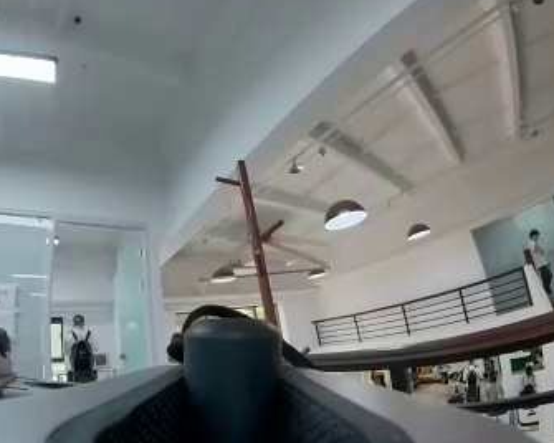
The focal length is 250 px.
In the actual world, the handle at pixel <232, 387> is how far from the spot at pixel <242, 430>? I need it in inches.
The spot at pixel <242, 430> lies at a distance from the handle at pixel <232, 387> of about 0.8 inches.

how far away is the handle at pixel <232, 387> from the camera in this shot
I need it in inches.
The distance between the lens and the handle at pixel <232, 387> is 3.2 inches.

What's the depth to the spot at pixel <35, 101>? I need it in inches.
The depth at the spot at pixel <35, 101> is 71.1 inches.

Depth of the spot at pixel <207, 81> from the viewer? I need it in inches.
The spot at pixel <207, 81> has a depth from the camera of 84.7 inches.

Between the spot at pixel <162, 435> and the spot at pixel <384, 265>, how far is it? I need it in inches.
Measured point to point, the spot at pixel <384, 265> and the spot at pixel <162, 435> are 265.1 inches apart.

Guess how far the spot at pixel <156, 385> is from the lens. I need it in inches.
The spot at pixel <156, 385> has a depth from the camera of 2.9 inches.

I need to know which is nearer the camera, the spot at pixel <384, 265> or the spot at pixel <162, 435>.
Comparing the spot at pixel <384, 265> with the spot at pixel <162, 435>, the nearer to the camera is the spot at pixel <162, 435>.

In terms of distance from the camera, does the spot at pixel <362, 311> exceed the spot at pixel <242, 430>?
Yes

